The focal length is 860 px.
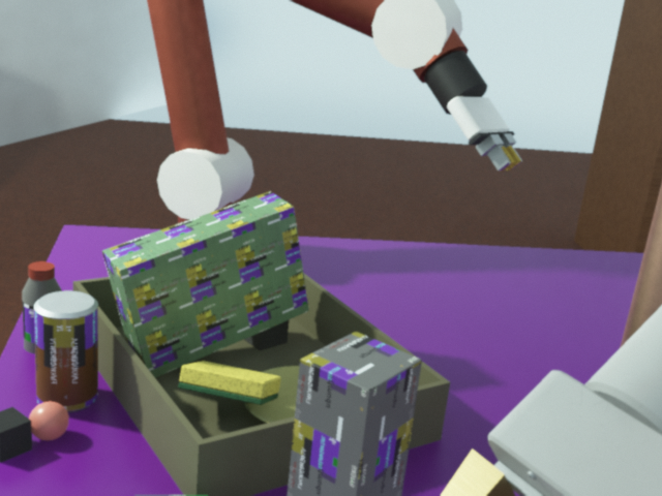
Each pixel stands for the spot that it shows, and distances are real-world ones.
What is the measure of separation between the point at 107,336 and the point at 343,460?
41.6 cm

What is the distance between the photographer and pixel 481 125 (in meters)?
1.170

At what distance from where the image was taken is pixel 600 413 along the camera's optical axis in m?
0.402

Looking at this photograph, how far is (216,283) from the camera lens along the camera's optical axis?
103.0cm

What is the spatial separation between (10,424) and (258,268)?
1.088 feet

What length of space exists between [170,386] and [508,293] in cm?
62.1

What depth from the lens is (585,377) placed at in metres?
1.154

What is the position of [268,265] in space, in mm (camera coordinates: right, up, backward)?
(-77, -21, -1060)

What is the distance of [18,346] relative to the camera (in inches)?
42.90

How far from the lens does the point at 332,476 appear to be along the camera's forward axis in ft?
2.330

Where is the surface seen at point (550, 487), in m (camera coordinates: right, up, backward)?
(0.101, -0.110, -0.392)

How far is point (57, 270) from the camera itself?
1.322 meters

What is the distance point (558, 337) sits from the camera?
126.6 cm

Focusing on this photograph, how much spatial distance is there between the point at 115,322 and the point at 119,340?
188mm

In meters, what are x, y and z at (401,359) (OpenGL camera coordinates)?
(0.059, -0.093, -0.718)

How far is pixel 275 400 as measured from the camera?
1.012 m

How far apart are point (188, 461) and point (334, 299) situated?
14.47 inches
